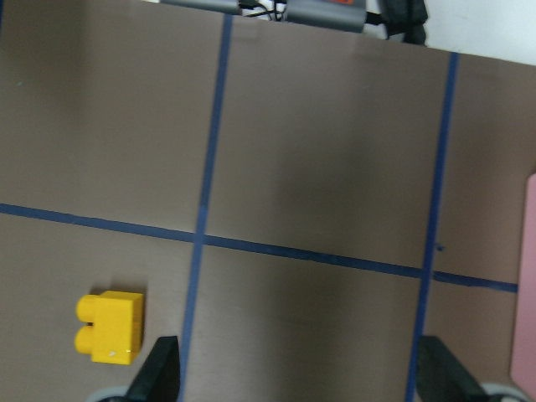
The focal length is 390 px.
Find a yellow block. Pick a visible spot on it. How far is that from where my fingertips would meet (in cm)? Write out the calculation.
Where the fingertips would meet: at (300, 341), depth: about 16.0 cm
Yellow block: at (110, 338), depth: about 37.5 cm
Forward = object depth - fingertip depth = 37.5 - 16.0 = 21.5 cm
Right of the fingertips: about -16.6 cm
Down from the fingertips: about 7.4 cm
Total distance = sqrt(forward^2 + right^2 + down^2) = sqrt(21.5^2 + (-16.6)^2 + 7.4^2) = 28.2 cm
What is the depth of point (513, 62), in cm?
41.5
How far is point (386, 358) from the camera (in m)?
0.41
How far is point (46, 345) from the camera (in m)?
0.40
